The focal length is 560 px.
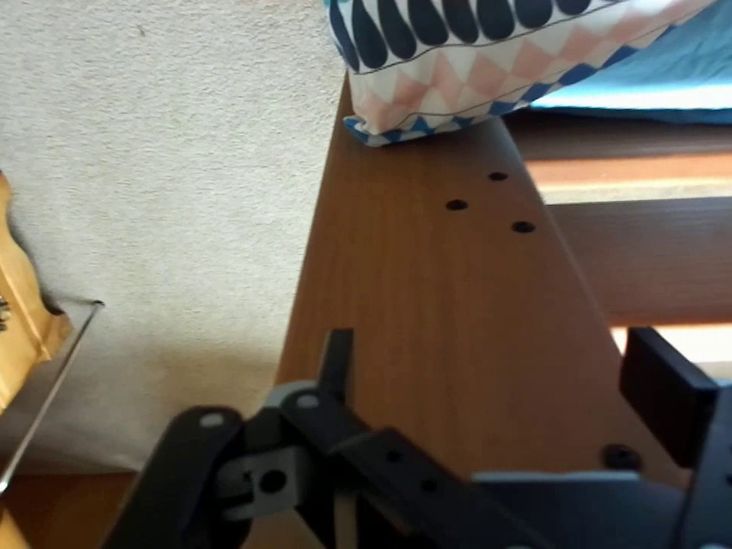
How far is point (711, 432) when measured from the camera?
0.10m

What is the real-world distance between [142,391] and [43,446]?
0.37 meters

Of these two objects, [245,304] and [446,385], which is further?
[245,304]

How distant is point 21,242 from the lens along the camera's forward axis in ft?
3.76

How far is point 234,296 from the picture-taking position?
3.944 ft

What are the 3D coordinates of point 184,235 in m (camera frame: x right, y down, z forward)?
(-0.357, -0.076, 1.117)

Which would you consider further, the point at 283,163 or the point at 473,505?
the point at 283,163

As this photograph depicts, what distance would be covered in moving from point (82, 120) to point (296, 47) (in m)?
0.40

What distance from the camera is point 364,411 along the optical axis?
18.7 cm

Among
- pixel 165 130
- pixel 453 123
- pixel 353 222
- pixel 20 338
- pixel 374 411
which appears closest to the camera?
pixel 374 411

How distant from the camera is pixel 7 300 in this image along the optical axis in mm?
1087

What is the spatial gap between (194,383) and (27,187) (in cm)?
56.1

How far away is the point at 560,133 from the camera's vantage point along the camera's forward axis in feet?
1.52

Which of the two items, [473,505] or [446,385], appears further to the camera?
[446,385]

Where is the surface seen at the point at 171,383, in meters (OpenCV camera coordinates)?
(-0.467, 0.261, 1.362)

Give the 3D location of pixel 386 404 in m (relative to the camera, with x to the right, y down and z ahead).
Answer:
(0.007, 0.044, 0.189)

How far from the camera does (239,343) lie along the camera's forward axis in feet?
4.21

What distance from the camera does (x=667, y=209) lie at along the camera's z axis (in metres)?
0.35

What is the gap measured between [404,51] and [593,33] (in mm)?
96

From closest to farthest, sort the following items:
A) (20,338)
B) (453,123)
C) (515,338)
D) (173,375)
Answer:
(515,338), (453,123), (20,338), (173,375)

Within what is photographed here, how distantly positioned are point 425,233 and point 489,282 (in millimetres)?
49

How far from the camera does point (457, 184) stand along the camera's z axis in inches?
12.40

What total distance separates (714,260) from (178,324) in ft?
3.71
